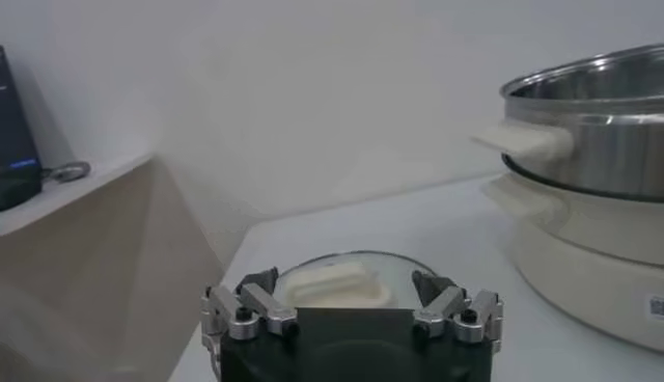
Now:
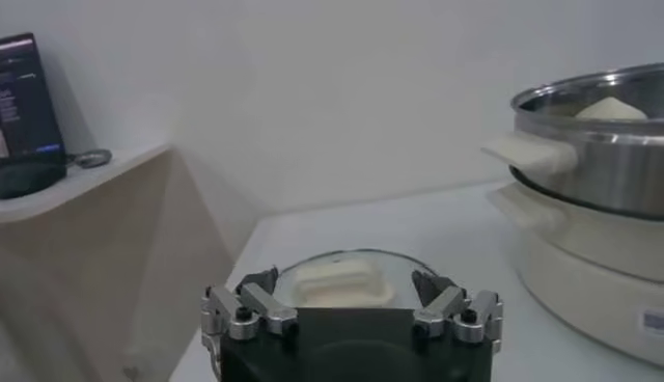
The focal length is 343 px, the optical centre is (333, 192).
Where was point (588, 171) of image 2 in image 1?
[585, 156]
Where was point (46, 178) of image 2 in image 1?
[19, 193]
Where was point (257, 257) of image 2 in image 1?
[249, 265]
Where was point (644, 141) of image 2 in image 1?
[640, 120]
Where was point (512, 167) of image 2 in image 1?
[504, 155]
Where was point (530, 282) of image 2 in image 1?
[530, 275]
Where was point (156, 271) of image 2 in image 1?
[145, 285]
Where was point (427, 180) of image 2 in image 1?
[418, 177]
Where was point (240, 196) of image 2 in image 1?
[228, 203]
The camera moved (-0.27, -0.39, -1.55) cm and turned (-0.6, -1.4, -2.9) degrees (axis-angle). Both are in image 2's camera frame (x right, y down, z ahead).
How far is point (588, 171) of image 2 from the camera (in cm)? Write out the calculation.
Match in image 1: (585, 156)
Lens distortion: small
Without the rotation = (585, 156) rotated by (0.6, 1.4, 2.9) degrees = (600, 165)
Disparity in x = 600 - 588 = 12 px
Pixels from centre = 600 - 333 = 267 px
Depth = (focal length · move right - pixels from centre · move ahead) / disparity = (343 · (-0.27) - 267 · (-1.55)) / 12 = (-92.61 - (-413.85)) / 12 = 321.24 / 12 = 26.8 cm
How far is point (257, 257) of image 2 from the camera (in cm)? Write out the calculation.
Match in image 1: (249, 265)
Lens distortion: small
Without the rotation = (249, 265) rotated by (0.6, 1.4, 2.9) degrees = (255, 257)
Disparity in x = 255 - 257 = -2 px, too small to triangulate
Depth by eye ≈ 60.9 cm
